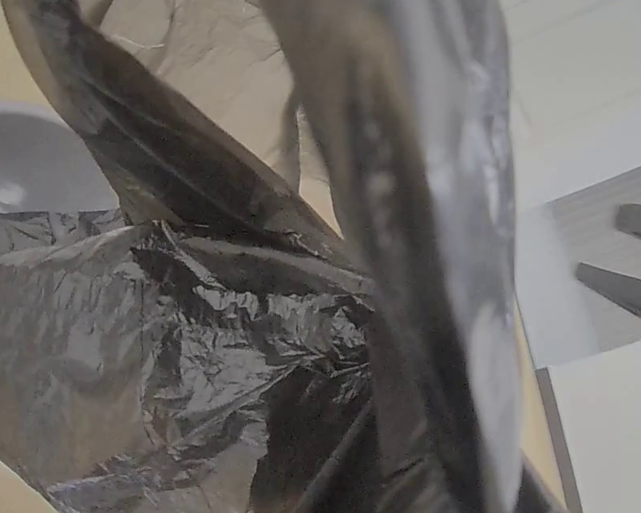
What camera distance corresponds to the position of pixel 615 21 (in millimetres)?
467

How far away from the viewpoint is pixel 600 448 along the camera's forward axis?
1.715m

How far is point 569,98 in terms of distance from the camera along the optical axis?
64.9 cm

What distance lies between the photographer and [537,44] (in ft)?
1.735

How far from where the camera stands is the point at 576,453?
1.819 metres

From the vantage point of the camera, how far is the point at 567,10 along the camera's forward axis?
18.12 inches

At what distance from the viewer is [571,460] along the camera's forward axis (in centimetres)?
182.3

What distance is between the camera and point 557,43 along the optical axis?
523mm

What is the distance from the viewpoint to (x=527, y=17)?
1.575 ft
